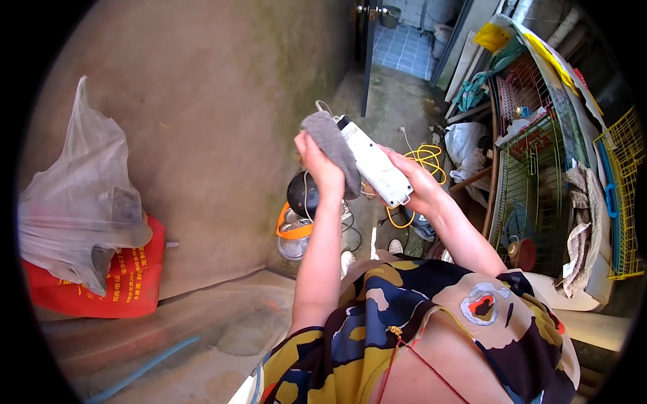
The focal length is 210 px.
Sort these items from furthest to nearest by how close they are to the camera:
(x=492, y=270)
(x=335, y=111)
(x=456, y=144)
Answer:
(x=335, y=111) → (x=456, y=144) → (x=492, y=270)

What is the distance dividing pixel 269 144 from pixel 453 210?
0.834 metres

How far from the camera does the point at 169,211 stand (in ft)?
1.484

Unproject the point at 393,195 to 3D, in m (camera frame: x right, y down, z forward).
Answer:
(0.096, -0.026, 0.335)

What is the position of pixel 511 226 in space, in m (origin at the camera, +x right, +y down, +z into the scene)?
(0.727, 0.063, 0.624)

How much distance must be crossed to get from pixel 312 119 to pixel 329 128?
36 mm

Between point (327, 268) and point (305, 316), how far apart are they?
0.097 meters

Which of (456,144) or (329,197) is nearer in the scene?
(329,197)

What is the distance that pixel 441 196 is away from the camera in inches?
12.13

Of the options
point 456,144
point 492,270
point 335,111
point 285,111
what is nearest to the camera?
point 492,270

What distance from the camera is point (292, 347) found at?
0.238 metres

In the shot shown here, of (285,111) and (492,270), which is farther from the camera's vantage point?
(285,111)

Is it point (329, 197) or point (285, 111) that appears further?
point (285, 111)

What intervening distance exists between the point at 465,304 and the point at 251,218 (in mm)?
938

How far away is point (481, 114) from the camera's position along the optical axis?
1.330 metres

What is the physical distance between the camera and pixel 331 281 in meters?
0.364

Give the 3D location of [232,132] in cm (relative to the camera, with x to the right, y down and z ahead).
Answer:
(-35.0, -26.9, 61.0)

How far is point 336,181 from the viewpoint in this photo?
353mm

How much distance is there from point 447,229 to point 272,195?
0.982m

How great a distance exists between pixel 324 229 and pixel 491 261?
1.002ft

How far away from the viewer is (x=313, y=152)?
1.132ft

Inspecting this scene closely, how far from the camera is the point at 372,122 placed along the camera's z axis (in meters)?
1.433

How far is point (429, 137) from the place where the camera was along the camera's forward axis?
57.76 inches
